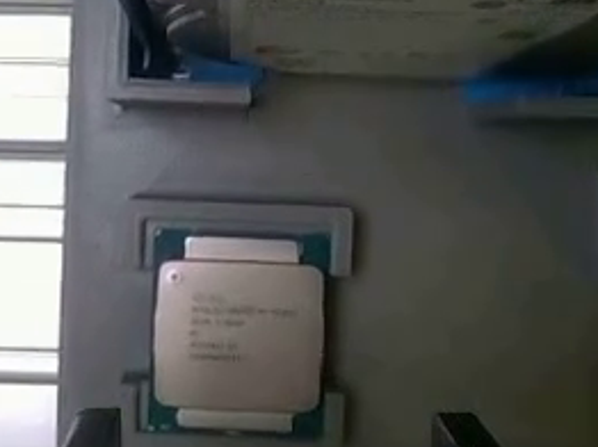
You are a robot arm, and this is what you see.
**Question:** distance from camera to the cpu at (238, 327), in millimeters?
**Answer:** 227 millimeters

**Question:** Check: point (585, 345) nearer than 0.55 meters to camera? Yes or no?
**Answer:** yes

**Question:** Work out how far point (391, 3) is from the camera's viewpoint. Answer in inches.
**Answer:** 5.7 inches

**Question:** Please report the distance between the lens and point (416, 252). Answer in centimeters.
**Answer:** 24.2 centimeters

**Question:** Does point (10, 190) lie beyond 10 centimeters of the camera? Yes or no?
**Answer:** yes

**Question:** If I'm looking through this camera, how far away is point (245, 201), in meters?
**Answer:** 0.237 meters

